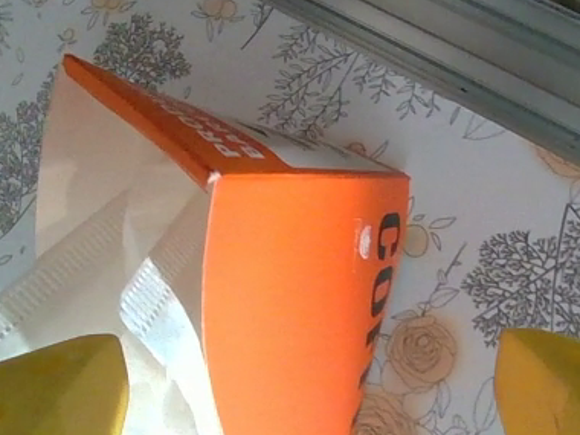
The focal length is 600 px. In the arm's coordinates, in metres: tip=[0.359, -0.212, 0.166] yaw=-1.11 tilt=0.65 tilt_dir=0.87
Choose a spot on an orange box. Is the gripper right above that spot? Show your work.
Orange box: at (286, 287)
Spot straight below the gripper: (415, 274)
Error right in the image ≈ -0.021 m
Error up in the image ≈ 0.006 m (measured in the arm's xy plane; from this camera angle, the point appears below the landing spot)
Image right, in the arm's axes = (cos(yaw), sin(yaw)) = (cos(-1.11), sin(-1.11)) = (0.445, -0.896)
Image up, in the arm's axes = (-sin(yaw), cos(yaw)) = (0.896, 0.445)
Move = error right × image right + error up × image up = -0.021 × (0.445, -0.896) + 0.006 × (0.896, 0.445) = (-0.004, 0.021) m
Target = tip + move = (0.359, -0.212) + (-0.004, 0.021) = (0.355, -0.191) m
Length of the move = √((-0.004)² + 0.021²) = 0.021 m
Lined up (within 0.02 m)? 0.021 ≥ 0.02, so no
